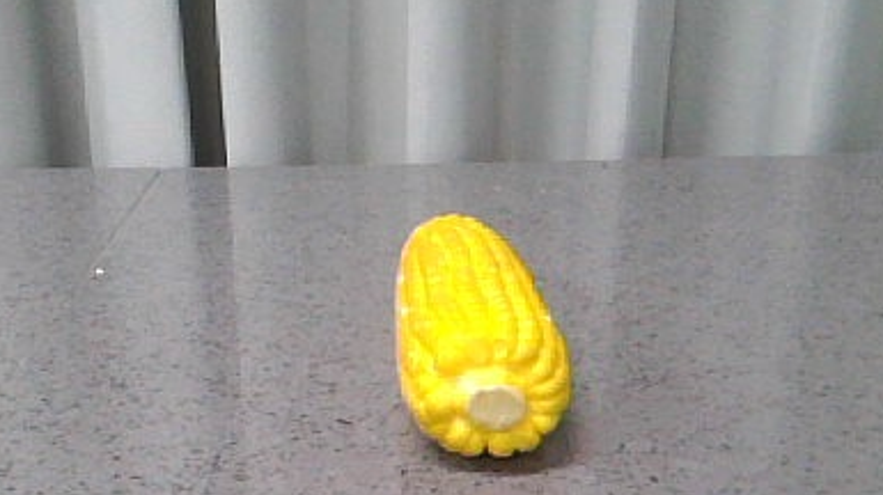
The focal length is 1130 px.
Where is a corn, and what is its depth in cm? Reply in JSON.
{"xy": [480, 333], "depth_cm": 32.9}
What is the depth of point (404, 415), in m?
0.378
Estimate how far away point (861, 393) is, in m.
0.385
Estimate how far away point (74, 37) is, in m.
0.685
